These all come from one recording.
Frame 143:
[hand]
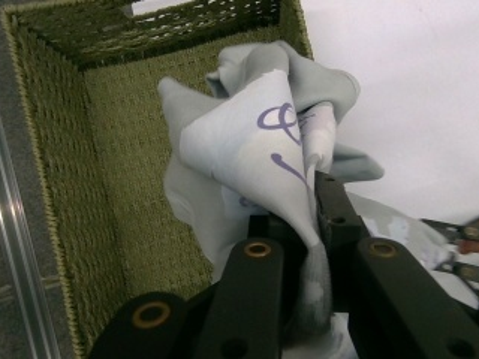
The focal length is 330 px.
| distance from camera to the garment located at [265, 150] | 0.09m |
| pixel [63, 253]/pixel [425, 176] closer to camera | pixel [63, 253] |
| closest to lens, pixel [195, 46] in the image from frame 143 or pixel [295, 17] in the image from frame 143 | pixel [295, 17] in the image from frame 143 |
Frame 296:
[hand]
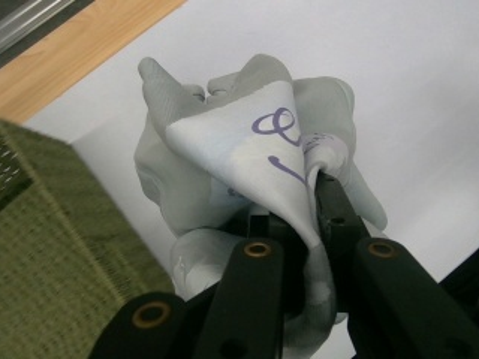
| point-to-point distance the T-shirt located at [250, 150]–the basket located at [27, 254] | 0.44m |
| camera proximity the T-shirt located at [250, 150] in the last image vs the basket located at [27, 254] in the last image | the T-shirt |
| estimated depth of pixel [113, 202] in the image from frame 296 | 0.42m |
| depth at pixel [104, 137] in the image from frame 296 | 0.44m |
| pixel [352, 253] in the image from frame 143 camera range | 0.08m |
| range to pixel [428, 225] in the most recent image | 0.39m |
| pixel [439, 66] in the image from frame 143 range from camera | 0.39m |
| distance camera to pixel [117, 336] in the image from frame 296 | 0.05m |
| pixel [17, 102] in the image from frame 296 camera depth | 0.46m |
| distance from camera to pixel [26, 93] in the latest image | 0.46m |
